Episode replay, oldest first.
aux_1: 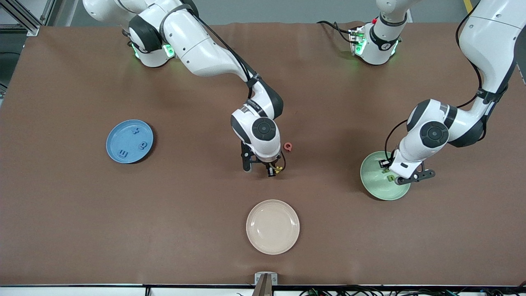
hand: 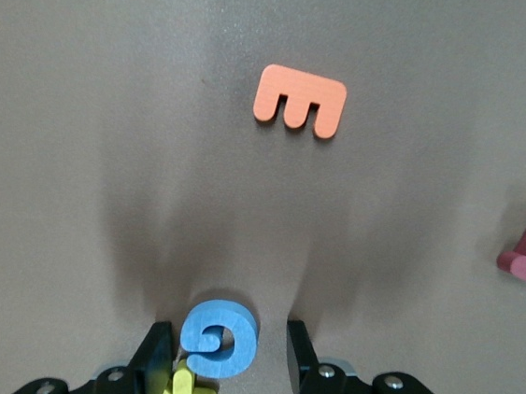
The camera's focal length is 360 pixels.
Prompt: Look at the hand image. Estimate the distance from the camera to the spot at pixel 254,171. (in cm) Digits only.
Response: 14.4

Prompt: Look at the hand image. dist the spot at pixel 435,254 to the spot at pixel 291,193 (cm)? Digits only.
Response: 6.4

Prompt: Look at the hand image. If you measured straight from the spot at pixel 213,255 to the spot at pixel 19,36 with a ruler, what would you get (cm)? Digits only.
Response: 11.3

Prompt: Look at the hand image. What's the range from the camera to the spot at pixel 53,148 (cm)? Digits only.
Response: 14.2

